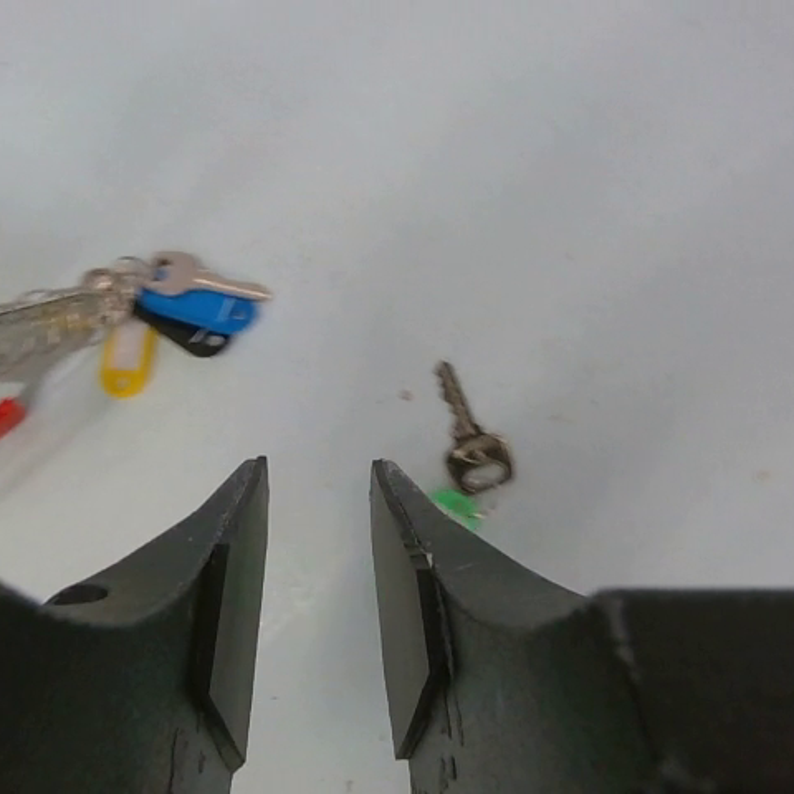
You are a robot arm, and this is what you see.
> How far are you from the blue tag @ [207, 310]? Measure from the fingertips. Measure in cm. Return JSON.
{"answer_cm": 13.3}
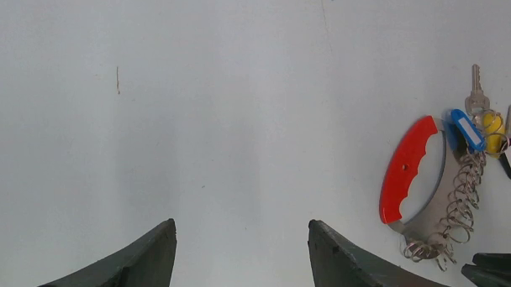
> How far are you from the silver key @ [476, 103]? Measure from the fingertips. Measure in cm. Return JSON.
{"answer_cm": 32.6}
